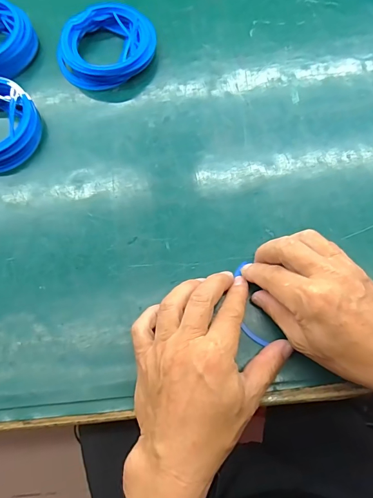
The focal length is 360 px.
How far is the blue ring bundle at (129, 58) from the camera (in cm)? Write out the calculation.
Endpoints: (57, 47), (156, 47)
Real span ≈ 11.3 cm
Apparent span = 156 - 57 = 99 px
Depth = focal length · real span / apparent span = 360 · 11.3 / 99 = 41.1 cm
